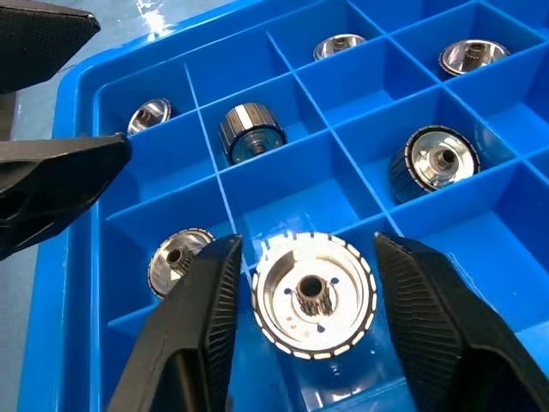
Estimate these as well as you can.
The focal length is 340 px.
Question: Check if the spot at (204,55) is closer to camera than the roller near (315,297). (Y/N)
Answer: N.

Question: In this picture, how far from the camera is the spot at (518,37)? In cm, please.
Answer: 17.2

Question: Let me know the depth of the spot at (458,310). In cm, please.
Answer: 6.4

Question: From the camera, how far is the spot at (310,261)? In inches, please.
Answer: 4.7

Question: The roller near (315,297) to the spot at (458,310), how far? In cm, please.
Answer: 4.7

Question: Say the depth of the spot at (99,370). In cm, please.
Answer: 11.1

